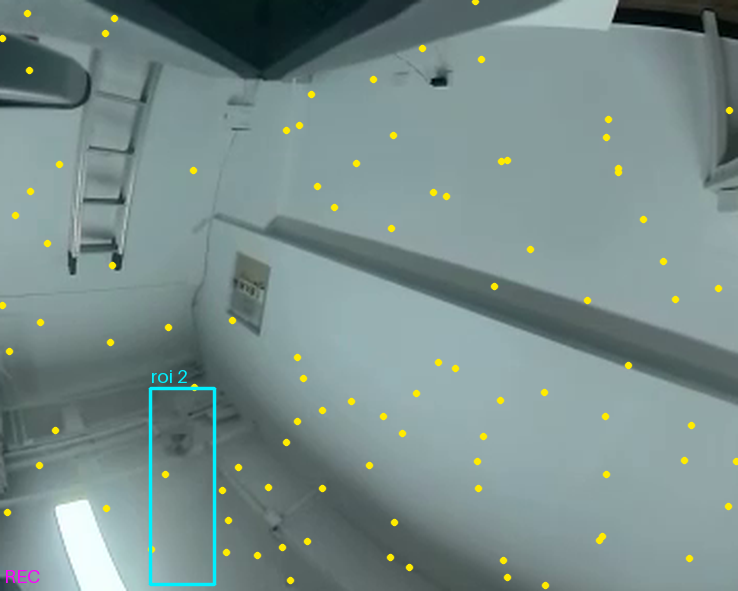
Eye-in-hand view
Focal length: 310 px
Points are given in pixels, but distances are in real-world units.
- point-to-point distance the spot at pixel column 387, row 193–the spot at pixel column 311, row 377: 1.28 m
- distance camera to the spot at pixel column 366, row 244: 1.89 m
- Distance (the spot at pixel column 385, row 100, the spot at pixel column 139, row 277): 2.30 m
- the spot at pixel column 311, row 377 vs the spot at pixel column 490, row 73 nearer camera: the spot at pixel column 490, row 73
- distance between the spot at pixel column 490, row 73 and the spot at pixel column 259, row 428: 2.90 m
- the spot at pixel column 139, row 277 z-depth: 2.09 m
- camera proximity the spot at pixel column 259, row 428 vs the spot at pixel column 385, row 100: the spot at pixel column 385, row 100
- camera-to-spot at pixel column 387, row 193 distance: 1.77 m
